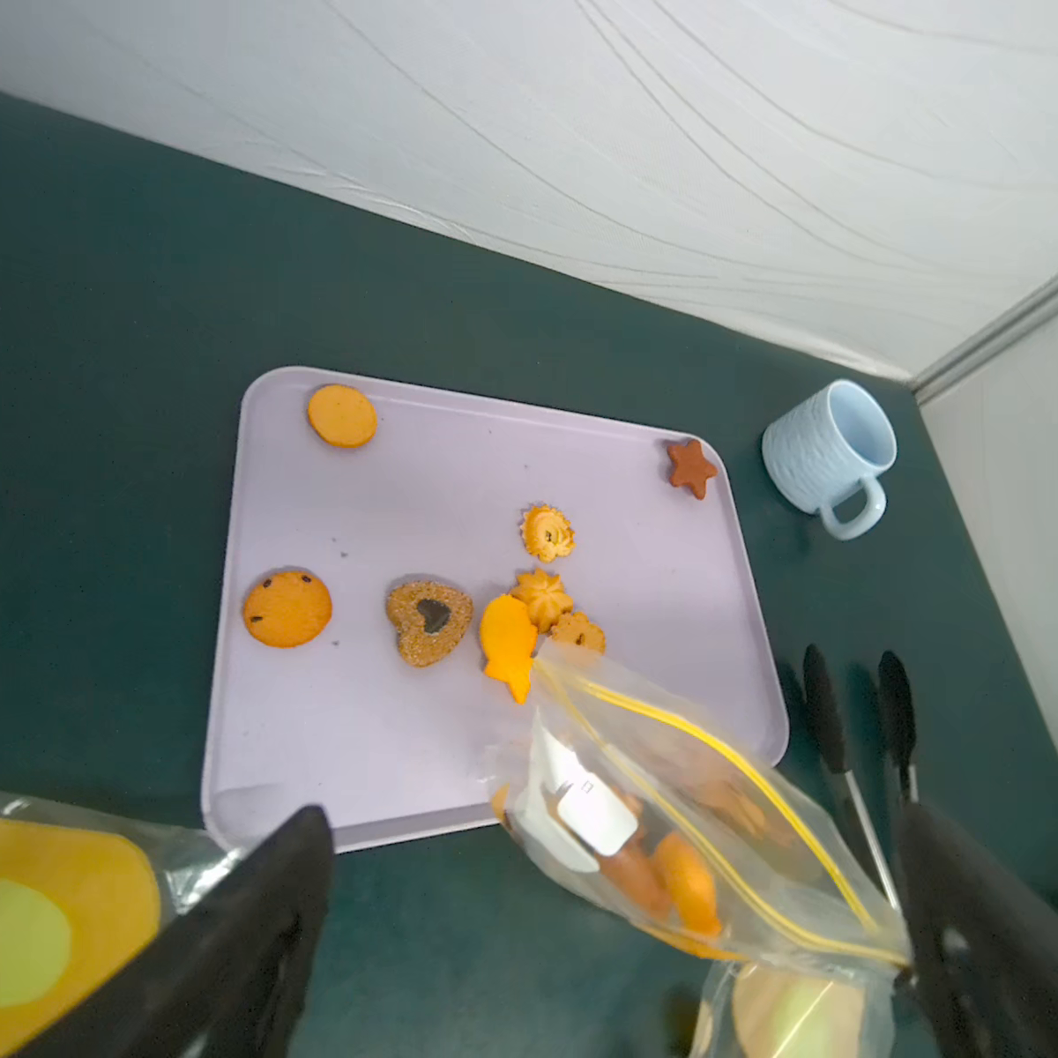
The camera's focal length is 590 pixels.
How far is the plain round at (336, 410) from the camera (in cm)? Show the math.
True span ≈ 4.5 cm
Edges: (316, 390), (368, 442)
Apparent span = √((368 − 316)² + (442 − 390)²) = 74 px
Distance = focal length × true span ÷ apparent span = 590 × 4.5 ÷ 74 = 35.9 cm
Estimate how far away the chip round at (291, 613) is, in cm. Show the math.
True span ≈ 4.2 cm
Edges: (259, 581), (315, 637)
Apparent span = √((315 − 259)² + (637 − 581)²) = 79 px
Distance = focal length × true span ÷ apparent span = 590 × 4.2 ÷ 79 = 31.4 cm
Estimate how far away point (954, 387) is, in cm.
83.5
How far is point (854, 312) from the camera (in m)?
0.702
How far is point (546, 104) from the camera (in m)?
0.434
